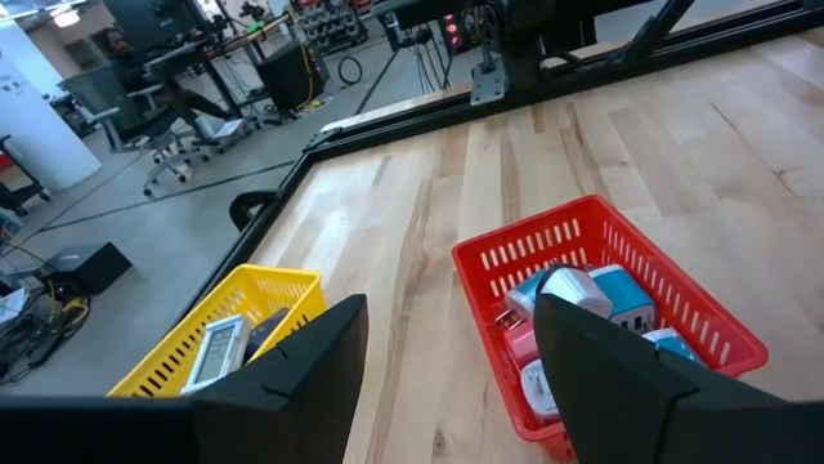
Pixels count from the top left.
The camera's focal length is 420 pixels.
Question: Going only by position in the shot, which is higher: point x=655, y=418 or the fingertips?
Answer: the fingertips

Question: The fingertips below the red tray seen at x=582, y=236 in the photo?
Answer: yes

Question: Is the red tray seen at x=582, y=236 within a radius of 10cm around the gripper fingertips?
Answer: no

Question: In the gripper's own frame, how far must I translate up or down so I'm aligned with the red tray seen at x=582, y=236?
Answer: down 5.0cm

